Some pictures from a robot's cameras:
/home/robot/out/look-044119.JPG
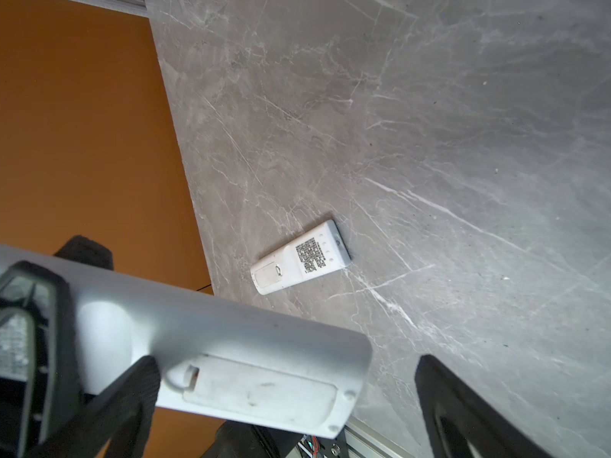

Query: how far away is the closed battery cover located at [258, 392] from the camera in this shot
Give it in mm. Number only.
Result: 104
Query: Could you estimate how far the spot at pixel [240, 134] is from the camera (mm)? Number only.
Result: 365
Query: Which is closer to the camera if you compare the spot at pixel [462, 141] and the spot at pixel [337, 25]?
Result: spot at pixel [462, 141]
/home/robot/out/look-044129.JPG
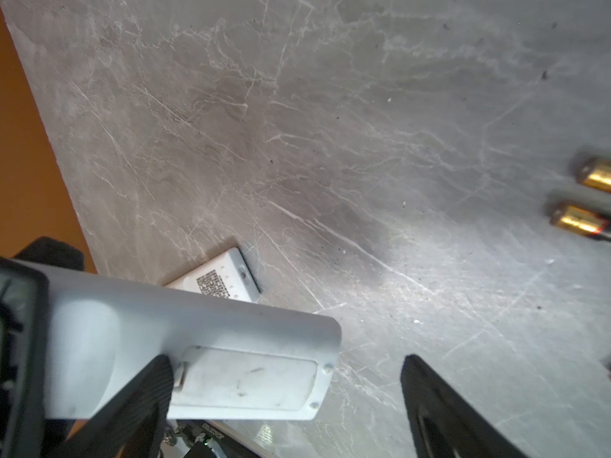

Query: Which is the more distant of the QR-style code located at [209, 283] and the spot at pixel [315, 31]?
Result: QR-style code located at [209, 283]
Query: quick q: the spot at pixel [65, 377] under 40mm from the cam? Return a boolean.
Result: false
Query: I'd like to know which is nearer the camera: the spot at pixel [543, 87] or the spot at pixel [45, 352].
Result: spot at pixel [45, 352]
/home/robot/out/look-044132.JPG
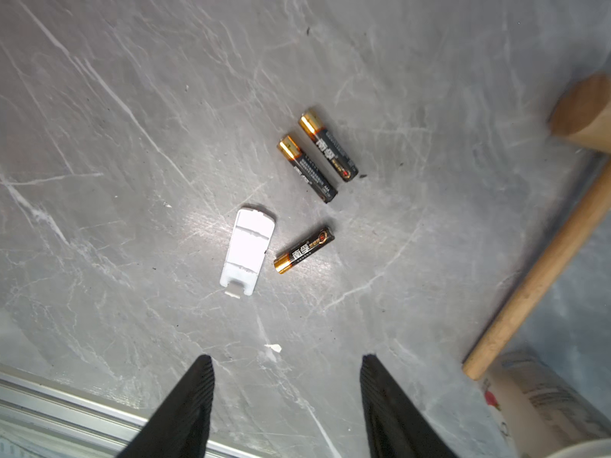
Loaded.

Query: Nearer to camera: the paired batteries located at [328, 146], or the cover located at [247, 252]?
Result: paired batteries
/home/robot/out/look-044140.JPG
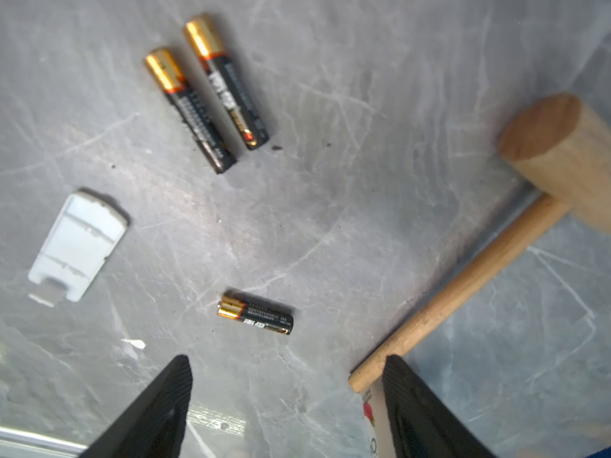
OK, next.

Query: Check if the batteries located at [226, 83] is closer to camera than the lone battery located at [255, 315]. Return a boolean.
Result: true
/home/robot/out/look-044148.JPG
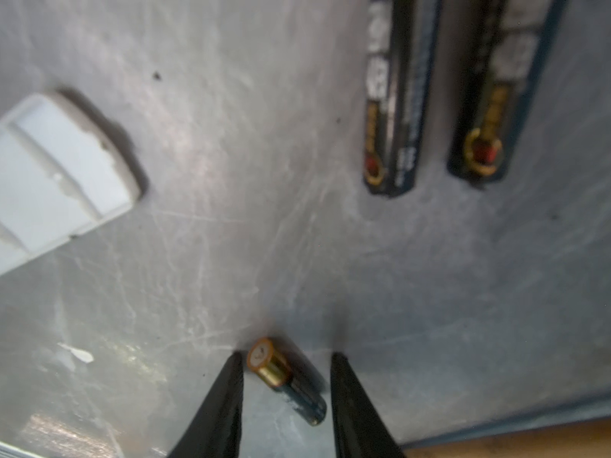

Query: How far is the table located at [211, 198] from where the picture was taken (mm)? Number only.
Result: 60
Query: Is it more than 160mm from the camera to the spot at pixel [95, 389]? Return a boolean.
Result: false
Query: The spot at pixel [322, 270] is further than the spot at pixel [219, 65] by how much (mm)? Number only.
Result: 27
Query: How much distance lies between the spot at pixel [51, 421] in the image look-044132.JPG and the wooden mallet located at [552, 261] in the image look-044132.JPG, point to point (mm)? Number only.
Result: 446
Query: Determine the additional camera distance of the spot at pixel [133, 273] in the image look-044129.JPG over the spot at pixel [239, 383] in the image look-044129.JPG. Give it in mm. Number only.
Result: 259
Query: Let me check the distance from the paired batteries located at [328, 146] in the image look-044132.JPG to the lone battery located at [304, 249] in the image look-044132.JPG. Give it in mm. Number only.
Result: 61
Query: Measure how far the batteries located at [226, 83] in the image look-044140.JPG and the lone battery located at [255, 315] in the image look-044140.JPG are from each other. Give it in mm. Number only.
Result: 109
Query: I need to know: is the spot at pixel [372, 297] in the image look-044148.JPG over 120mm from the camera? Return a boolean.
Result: false
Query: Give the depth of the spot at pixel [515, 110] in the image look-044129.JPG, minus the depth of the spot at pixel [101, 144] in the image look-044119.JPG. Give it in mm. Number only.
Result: -364
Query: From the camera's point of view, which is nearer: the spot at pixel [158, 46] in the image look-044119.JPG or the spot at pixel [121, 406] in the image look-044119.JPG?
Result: spot at pixel [121, 406] in the image look-044119.JPG
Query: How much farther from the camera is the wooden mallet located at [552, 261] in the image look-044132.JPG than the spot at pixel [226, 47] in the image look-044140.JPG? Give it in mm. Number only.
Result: 68
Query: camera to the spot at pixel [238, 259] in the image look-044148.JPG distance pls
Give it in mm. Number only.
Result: 70
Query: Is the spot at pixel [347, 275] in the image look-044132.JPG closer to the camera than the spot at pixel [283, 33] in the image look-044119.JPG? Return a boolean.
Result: true
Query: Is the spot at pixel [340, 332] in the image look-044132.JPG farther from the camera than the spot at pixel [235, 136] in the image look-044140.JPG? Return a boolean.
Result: true
